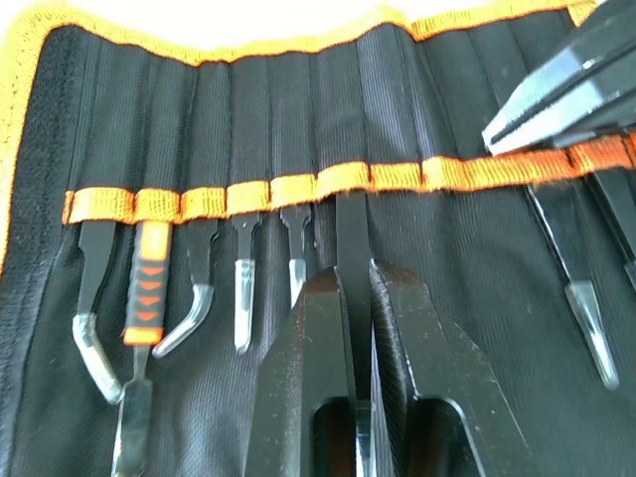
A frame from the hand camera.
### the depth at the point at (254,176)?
12cm

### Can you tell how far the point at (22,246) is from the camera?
11cm

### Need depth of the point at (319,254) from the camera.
11cm

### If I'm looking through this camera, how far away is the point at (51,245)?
11cm

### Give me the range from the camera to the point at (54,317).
10cm

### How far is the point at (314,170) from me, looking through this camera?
12cm

